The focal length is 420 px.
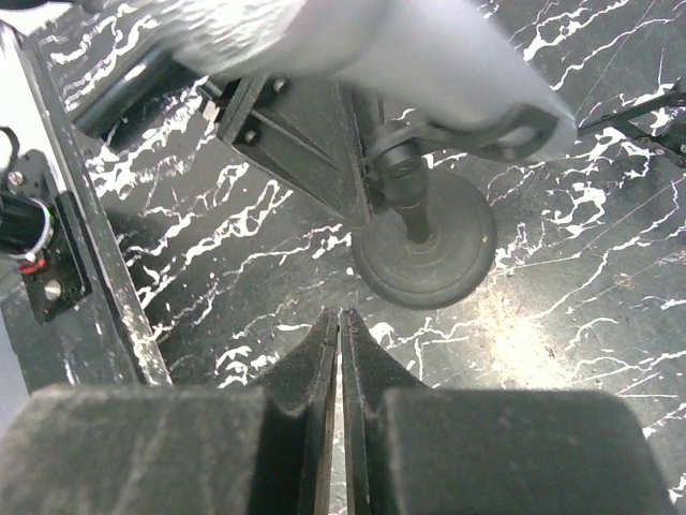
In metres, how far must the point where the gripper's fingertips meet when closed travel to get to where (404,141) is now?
0.073

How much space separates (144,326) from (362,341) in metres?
0.358

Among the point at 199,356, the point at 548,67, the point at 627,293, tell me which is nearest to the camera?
the point at 627,293

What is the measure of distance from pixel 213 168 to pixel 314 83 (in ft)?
0.821

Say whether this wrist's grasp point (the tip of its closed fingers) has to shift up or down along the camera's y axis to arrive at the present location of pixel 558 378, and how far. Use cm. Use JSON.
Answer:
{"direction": "down", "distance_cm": 6.4}

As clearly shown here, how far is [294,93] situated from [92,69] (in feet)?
1.378

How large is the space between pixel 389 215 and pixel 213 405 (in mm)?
310

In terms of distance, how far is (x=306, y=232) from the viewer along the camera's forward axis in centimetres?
37.4

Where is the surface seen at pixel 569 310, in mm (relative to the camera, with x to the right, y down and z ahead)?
(166, 36, 307)

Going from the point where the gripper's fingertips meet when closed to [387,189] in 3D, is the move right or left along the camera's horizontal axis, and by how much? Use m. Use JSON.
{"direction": "right", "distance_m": 0.022}

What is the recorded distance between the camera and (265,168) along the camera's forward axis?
0.694 feet

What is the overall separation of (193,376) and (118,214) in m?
0.191

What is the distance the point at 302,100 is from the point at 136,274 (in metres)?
0.304

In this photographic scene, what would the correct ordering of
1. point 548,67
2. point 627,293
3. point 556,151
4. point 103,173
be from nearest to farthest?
point 556,151, point 627,293, point 548,67, point 103,173

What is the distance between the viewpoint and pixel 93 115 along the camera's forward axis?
1.424ft

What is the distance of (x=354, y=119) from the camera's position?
195 millimetres

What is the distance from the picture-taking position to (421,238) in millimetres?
318

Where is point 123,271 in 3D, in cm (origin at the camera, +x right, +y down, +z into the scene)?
(-22.2, 1.0, 42.3)

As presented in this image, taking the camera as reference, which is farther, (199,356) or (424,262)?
(199,356)

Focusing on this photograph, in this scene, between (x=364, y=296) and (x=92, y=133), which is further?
(x=92, y=133)

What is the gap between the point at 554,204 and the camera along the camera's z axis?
1.056ft

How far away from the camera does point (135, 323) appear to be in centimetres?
41.0

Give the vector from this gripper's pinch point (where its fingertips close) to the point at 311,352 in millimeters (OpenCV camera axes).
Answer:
(-6, 3, -45)

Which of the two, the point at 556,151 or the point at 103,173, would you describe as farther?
the point at 103,173

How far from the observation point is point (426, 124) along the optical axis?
6.31 inches

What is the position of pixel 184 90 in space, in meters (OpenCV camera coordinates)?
(-0.167, -0.180, 0.439)

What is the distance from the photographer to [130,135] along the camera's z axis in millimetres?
450
